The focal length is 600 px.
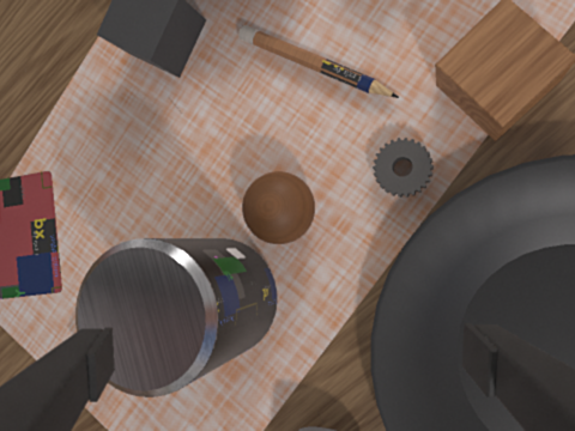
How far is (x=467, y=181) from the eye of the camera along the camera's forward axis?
347mm

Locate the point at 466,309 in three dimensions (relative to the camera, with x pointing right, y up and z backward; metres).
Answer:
(0.100, -0.053, -0.341)

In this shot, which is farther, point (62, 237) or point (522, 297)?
point (62, 237)

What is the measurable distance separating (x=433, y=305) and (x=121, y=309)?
6.69 inches

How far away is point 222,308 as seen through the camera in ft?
0.906

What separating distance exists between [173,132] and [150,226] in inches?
2.54

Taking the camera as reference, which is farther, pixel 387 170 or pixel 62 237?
pixel 62 237

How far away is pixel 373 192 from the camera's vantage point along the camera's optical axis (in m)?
0.360

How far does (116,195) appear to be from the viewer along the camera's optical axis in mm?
403

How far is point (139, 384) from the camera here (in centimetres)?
27.4

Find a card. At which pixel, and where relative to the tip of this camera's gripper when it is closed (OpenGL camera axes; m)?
(24, 236), offset (-0.187, 0.019, -0.262)

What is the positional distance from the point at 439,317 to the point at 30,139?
30.2cm

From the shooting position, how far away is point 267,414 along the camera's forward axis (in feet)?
1.219

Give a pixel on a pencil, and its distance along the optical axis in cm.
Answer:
(314, 61), 36.3 cm

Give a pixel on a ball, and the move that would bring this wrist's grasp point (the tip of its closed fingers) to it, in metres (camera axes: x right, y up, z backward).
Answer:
(278, 207), offset (-0.005, 0.039, -0.173)

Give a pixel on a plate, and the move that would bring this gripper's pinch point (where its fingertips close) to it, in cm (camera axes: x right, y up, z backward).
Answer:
[519,277], offset (12.6, 0.1, -17.7)

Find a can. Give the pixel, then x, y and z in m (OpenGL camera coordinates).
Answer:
(176, 308), at (-0.050, -0.042, -0.271)

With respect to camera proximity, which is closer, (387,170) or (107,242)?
(387,170)

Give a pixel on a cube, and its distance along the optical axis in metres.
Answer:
[502, 67], 0.301 metres

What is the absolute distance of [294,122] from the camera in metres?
0.374

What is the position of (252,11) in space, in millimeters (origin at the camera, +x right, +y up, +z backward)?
(-23, 130, -383)

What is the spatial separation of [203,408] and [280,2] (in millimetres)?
262

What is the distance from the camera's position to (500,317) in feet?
1.105
